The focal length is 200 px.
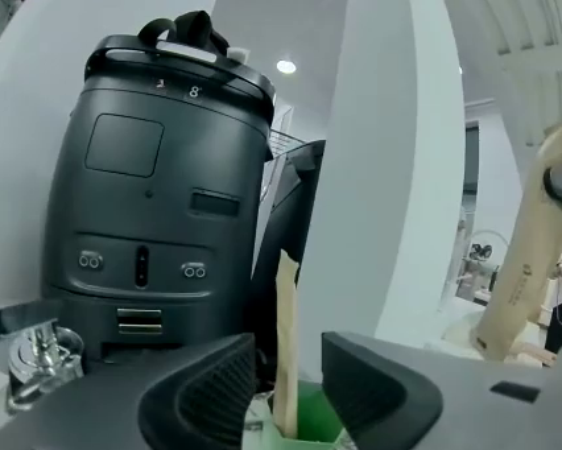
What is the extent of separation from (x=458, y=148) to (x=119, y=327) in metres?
0.809

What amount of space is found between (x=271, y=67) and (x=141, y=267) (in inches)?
229.07

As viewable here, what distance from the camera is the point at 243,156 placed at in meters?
0.480

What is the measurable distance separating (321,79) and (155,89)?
565.8 cm

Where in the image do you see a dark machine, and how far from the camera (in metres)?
(166, 207), 0.396 metres

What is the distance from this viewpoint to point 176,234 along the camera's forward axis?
0.409 meters

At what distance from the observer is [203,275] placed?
1.452ft

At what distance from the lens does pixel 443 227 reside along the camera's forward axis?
28.0 centimetres

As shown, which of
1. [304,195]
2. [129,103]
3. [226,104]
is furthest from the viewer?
[304,195]

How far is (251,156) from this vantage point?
498 millimetres

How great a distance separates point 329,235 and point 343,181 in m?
0.109

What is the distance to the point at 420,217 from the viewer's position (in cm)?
24.5

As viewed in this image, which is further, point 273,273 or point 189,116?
point 273,273

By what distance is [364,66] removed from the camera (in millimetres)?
349

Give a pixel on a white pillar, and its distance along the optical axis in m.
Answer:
[385, 128], 0.285 m

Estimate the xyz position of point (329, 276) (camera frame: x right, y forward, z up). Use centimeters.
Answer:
(9.0, 35.8, -9.6)

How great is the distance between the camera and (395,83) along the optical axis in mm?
272

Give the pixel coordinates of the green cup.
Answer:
(314,442)

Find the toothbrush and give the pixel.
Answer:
(286, 314)

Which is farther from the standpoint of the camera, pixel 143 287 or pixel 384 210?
pixel 143 287

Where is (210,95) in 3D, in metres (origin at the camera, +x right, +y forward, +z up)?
(-0.165, 0.414, 0.302)
